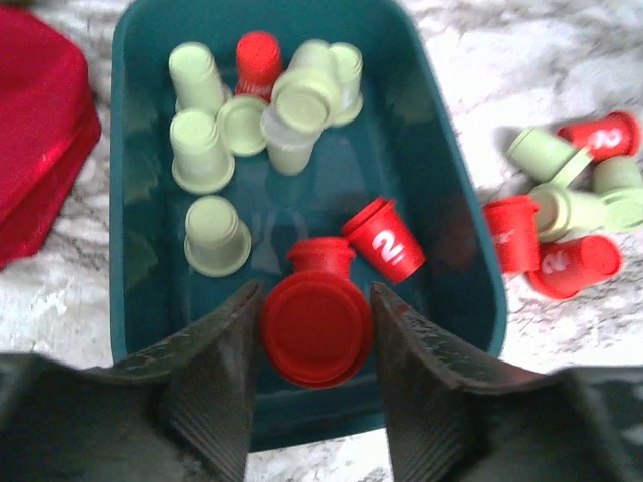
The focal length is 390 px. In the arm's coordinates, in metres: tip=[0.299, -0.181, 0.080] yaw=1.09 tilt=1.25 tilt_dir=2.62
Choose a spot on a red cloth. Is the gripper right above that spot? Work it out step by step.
Red cloth: pixel (50, 125)
Spot straight below the gripper: (304, 289)
Offset right in the picture ≈ -0.146 m
Offset up in the picture ≈ 0.109 m
Picture right, in the arm's axes = (cos(yaw), sin(yaw)) = (cos(1.09), sin(1.09)) = (0.462, 0.887)
Picture up, in the arm's axes = (-sin(yaw), cos(yaw)) = (-0.887, 0.462)
Move = offset right · picture right + offset up · picture up = -0.146 · (0.462, 0.887) + 0.109 · (-0.887, 0.462) = (-0.164, -0.079) m
Goal = tip + move = (0.299, -0.181) + (-0.164, -0.079) = (0.135, -0.260) m
Length of the move = √((-0.164)² + (-0.079)²) = 0.182 m
Lined up (within 0.02 m)? 0.182 ≥ 0.02, so no
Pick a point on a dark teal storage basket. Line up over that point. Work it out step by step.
Dark teal storage basket: pixel (398, 153)
Spot straight below the gripper: (304, 289)
Offset right in the picture ≈ 0.062 m
Offset up in the picture ≈ 0.103 m
Picture right, in the arm's axes = (cos(yaw), sin(yaw)) = (cos(1.09), sin(1.09)) = (0.462, 0.887)
Picture up, in the arm's axes = (-sin(yaw), cos(yaw)) = (-0.887, 0.462)
Move = offset right · picture right + offset up · picture up = 0.062 · (0.462, 0.887) + 0.103 · (-0.887, 0.462) = (-0.063, 0.103) m
Goal = tip + move = (0.299, -0.181) + (-0.063, 0.103) = (0.236, -0.078) m
Length of the move = √((-0.063)² + 0.103²) = 0.121 m
Lined up already (within 0.02 m)? 0.121 ≥ 0.02, so no
